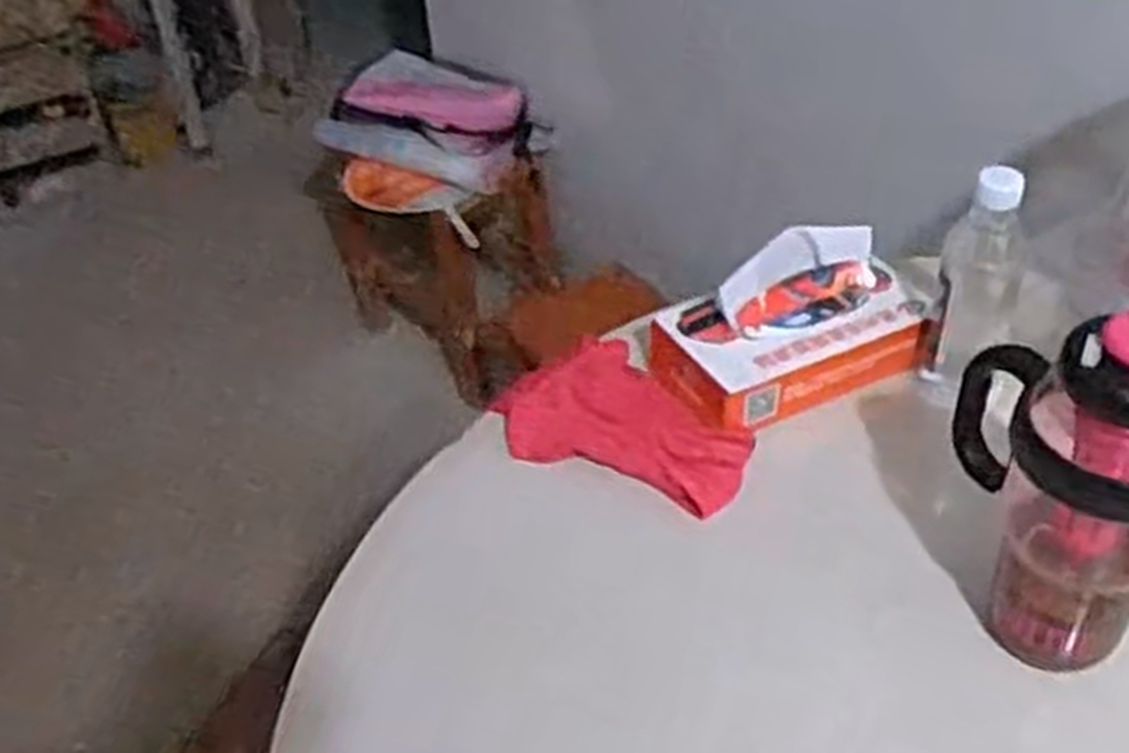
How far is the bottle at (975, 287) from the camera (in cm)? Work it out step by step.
Edge pixels: (985, 166), (957, 382)
Physical size: about 16.0 cm
Size in pixels = sqrt((985 - 957)^2 + (382 - 166)^2) = 218 px
Focal length: about 1260 px
Depth = focal length * physical size / size in pixels = 1260 * 16.0 / 218 = 92.5 cm
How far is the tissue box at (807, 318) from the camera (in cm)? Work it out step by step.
Edge pixels: (692, 402), (894, 270)
Physical size: about 18.7 cm
Size in pixels = sqrt((894 - 692)^2 + (402 - 270)^2) = 241 px
Depth = focal length * physical size / size in pixels = 1260 * 18.7 / 241 = 97.8 cm
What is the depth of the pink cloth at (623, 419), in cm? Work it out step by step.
Edge pixels: (495, 400), (743, 482)
Physical size: about 19.4 cm
Size in pixels = sqrt((743 - 495)^2 + (482 - 400)^2) = 261 px
Depth = focal length * physical size / size in pixels = 1260 * 19.4 / 261 = 93.7 cm
